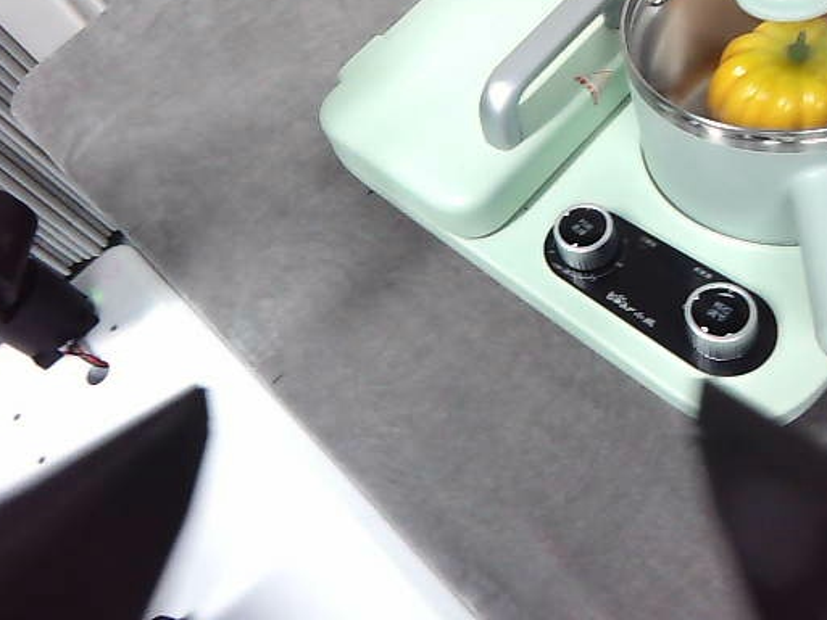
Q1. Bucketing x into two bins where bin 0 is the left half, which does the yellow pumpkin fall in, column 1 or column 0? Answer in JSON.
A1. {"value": "column 1"}

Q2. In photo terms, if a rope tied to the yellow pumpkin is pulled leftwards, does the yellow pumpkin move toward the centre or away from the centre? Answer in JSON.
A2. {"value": "toward the centre"}

